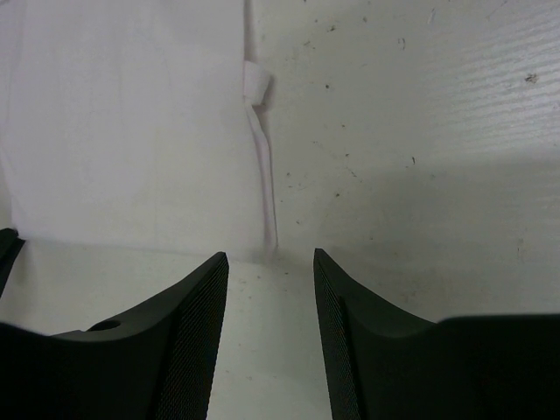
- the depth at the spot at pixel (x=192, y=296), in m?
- The camera is 0.097 meters from the spot at pixel (x=192, y=296).
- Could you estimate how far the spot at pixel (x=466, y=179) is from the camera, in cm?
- Roughly 12.3 centimeters from the viewpoint.
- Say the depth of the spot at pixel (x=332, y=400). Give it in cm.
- Roughly 10.8 centimeters.
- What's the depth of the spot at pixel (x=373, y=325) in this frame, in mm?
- Depth: 71 millimeters.
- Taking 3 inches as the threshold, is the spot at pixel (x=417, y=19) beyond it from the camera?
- yes
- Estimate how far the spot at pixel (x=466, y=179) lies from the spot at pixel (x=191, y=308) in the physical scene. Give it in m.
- About 0.103 meters, straight-line.
